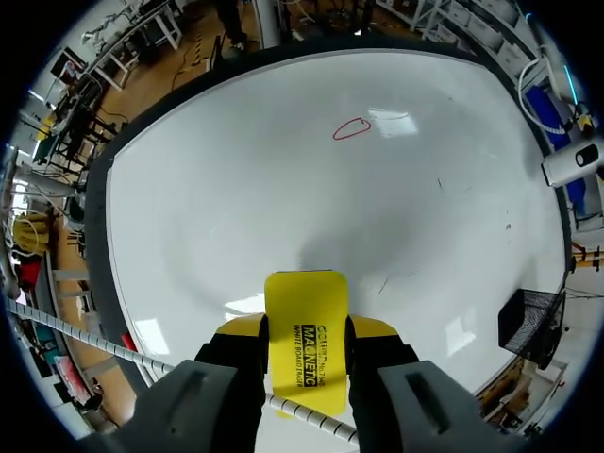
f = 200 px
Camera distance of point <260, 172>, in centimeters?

18.8 cm from the camera.

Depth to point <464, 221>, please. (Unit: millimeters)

It's about 174 mm away.

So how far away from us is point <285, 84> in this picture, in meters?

Depth: 0.200 m.

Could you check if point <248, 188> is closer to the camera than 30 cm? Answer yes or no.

Yes

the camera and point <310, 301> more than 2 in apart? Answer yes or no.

Yes

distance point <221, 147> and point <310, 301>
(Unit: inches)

I get 7.4 in.

